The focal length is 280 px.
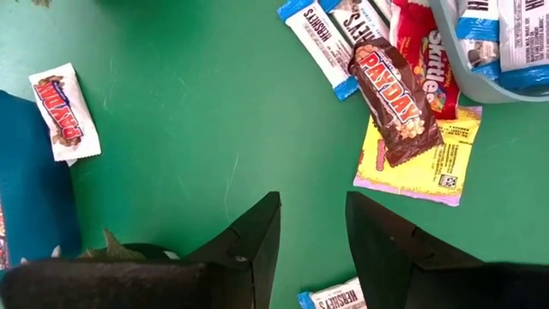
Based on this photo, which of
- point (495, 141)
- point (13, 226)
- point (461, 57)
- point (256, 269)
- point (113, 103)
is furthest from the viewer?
point (113, 103)

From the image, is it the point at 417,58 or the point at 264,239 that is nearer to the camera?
the point at 264,239

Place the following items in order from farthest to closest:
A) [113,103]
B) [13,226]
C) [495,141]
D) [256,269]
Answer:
[113,103] → [13,226] → [495,141] → [256,269]

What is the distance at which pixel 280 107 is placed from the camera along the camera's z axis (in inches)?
9.67

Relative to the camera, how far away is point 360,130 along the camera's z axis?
23.1cm

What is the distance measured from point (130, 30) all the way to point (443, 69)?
0.292m

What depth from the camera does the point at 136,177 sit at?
278 millimetres

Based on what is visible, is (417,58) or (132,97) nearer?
(417,58)

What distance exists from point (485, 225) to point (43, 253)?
14.87 inches

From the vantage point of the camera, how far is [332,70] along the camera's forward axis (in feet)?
0.749

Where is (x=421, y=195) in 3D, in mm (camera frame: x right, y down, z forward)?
(114, 30, 217)

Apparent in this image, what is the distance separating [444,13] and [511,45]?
5.1 centimetres

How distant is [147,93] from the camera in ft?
0.904

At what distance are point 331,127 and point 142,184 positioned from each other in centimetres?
19.2

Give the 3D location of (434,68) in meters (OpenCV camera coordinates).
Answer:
(0.121, -0.068, 0.211)

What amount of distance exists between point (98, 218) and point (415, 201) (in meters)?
0.307

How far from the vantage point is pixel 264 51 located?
249 mm

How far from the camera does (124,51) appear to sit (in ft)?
0.923

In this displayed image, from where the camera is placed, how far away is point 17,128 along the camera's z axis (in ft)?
0.823

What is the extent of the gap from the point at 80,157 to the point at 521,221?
1.328 feet

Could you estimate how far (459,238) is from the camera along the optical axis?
21.4 cm

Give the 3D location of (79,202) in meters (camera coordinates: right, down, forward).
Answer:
(-0.211, 0.048, 0.294)
